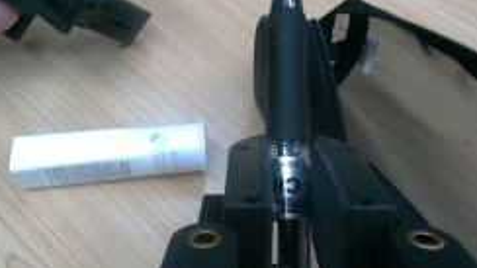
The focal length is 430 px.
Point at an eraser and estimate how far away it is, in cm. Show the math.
Location: (71, 159)
Endpoints: (10, 163), (205, 148)
Span in pixels = √((205 − 10)² + (163 − 148)²) = 196 px
Actual span ≈ 8.7 cm
Depth = focal length × actual span ÷ span in pixels = 430 × 8.7 ÷ 196 = 19.1 cm
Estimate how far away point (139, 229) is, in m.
0.199
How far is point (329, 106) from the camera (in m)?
0.165
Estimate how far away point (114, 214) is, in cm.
20.2
